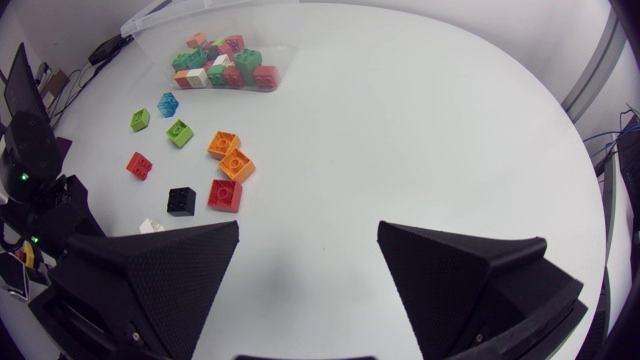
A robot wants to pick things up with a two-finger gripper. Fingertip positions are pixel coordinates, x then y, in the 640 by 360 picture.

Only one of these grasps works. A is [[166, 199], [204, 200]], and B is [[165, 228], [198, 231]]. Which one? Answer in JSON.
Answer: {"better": "A", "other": "misses"}

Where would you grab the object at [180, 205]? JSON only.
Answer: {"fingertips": [[180, 227], [188, 182]]}

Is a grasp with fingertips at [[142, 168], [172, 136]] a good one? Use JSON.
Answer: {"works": false, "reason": "finger_hits_object"}

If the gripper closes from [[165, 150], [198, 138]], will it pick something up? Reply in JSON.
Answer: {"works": false, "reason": "slips"}

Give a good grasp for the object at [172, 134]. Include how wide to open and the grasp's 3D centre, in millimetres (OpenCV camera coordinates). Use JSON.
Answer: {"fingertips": [[166, 151], [197, 121]], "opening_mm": 67, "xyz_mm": [-198, -50, 307]}

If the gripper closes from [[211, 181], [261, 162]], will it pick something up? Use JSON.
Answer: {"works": true}

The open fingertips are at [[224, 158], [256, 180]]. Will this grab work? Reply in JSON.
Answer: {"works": false, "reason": "finger_hits_object"}

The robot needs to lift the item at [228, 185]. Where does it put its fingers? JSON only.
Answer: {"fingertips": [[216, 175], [264, 163]]}

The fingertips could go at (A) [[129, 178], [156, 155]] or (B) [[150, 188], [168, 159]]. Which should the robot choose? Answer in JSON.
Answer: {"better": "A", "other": "misses"}

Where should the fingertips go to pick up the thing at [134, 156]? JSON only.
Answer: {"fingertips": [[134, 182], [151, 155]]}

